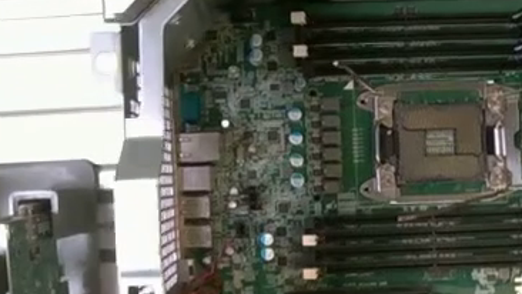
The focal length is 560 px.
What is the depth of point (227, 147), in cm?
35.7
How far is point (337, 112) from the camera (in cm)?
35.4
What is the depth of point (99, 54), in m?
0.223
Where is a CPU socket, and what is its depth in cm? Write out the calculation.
Pixel: (444, 136)
Endpoints: (374, 144), (515, 139)
Apparent size = √((515 − 374)² + (144 − 139)²) = 141 px
Actual size ≈ 8.8 cm
Depth = focal length × actual size / apparent size = 560 × 8.8 / 141 = 35.0 cm
